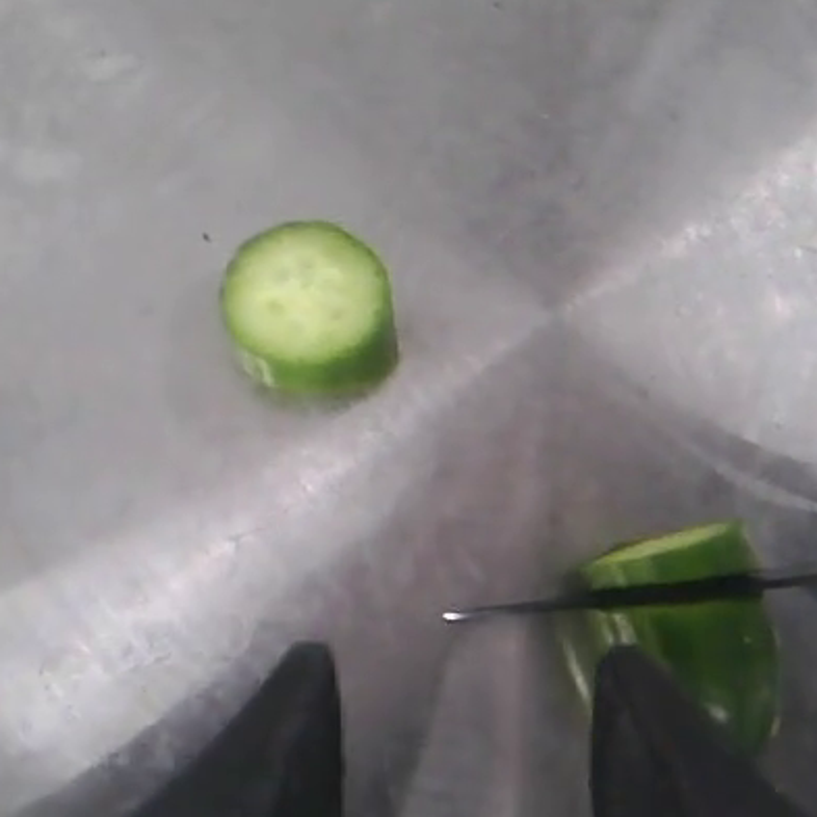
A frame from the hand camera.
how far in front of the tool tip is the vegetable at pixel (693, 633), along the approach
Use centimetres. 2.2 cm
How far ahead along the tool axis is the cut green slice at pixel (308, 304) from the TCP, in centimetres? 4.7 cm
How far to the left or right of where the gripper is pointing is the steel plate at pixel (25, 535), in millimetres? left by 61 mm
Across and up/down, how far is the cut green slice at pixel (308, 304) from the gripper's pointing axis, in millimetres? left by 23 mm and up by 39 mm
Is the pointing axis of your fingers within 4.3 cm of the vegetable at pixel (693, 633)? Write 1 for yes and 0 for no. 1
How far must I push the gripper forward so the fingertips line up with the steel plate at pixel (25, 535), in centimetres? 2.7 cm
